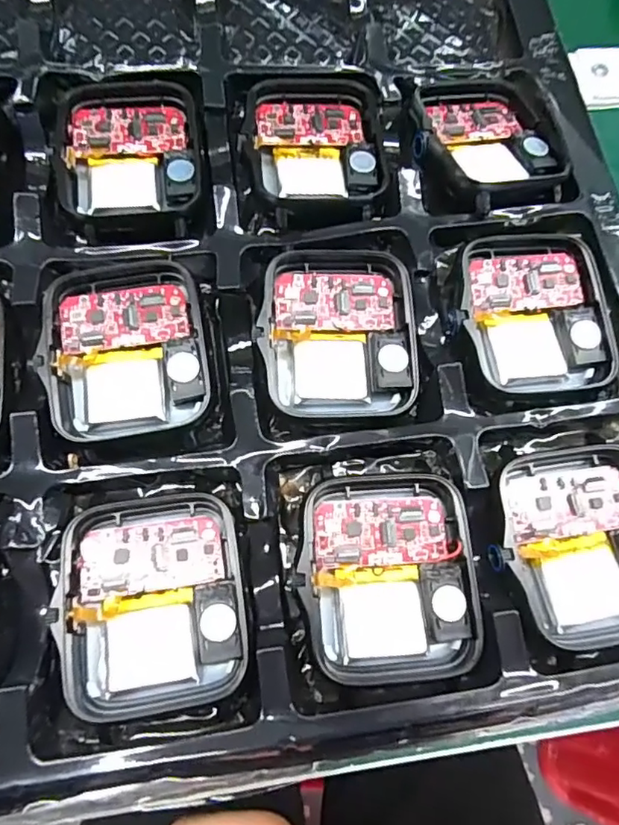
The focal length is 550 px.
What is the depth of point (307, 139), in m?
0.150
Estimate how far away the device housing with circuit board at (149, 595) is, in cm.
11.7
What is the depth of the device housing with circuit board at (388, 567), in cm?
12.1
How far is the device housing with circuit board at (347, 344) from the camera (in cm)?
13.7
